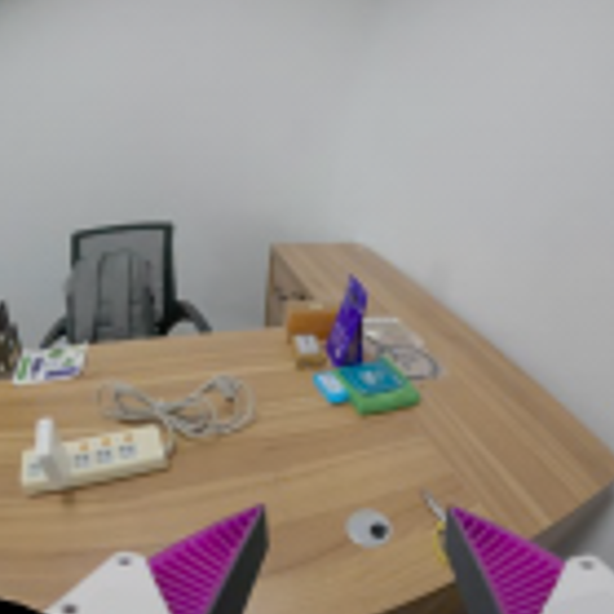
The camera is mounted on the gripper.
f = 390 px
lens-to-spot at pixel [399, 192] distance (metres) = 1.570
the spot at pixel [72, 514] depth from viewpoint (metres) = 0.431
camera range to the spot at pixel [289, 289] (metres) = 1.479
the spot at pixel [483, 227] depth (from camera) (metres) = 1.158
camera depth of the spot at pixel [240, 320] (metres) = 2.209
depth of the spot at pixel [364, 580] (metres) = 0.407
